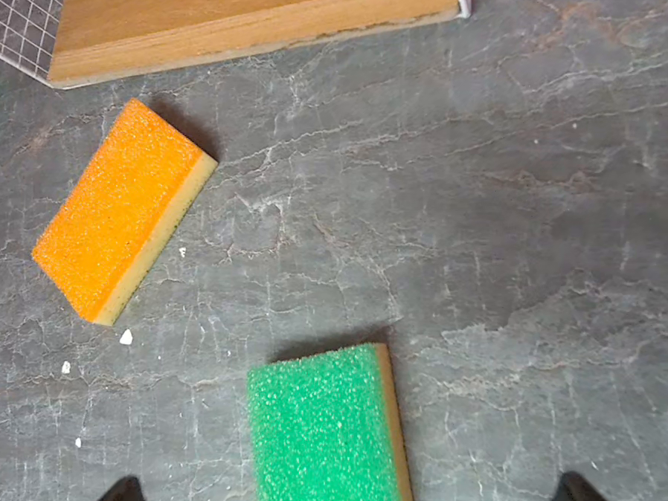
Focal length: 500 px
How long is the orange sponge, measured along its longest visible side? A rough figure will do.
=> 114 millimetres
